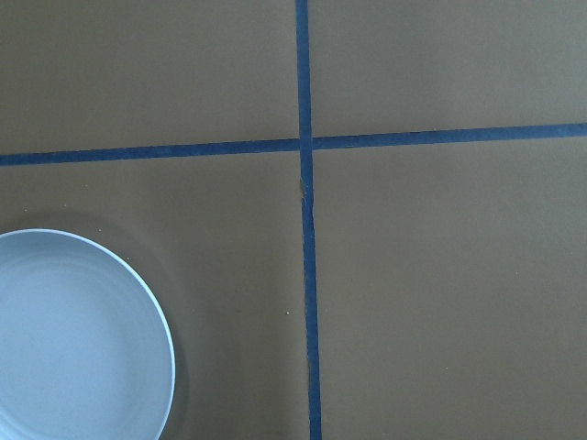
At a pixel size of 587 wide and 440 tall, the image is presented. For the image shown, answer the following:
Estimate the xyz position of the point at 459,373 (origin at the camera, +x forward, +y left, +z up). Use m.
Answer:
(0.351, -0.137, -0.128)

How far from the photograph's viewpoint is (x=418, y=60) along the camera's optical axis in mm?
345

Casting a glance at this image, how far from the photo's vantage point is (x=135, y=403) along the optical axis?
367 millimetres

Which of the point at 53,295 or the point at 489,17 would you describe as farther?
the point at 53,295

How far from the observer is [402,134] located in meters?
0.348

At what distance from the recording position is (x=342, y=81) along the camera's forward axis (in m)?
0.351

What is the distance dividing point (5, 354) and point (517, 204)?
461 millimetres

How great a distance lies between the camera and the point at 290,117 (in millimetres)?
356

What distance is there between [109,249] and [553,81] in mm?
396

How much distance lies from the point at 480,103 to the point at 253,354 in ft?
0.923

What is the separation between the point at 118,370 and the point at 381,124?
1.015ft

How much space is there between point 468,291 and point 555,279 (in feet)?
0.227

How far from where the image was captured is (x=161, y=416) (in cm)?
35.3

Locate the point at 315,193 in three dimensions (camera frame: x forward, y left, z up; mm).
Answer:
(356, -18, 21)

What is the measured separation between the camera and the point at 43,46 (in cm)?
37.2

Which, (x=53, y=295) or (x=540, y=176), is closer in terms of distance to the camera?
(x=540, y=176)

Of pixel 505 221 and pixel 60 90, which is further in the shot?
pixel 60 90

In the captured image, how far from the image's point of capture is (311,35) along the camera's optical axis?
0.352 metres

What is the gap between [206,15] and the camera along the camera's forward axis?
35.8 centimetres

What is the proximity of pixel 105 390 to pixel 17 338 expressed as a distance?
9.3 cm

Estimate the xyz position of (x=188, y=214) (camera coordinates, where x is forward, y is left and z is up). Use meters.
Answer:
(0.366, 0.092, 0.003)
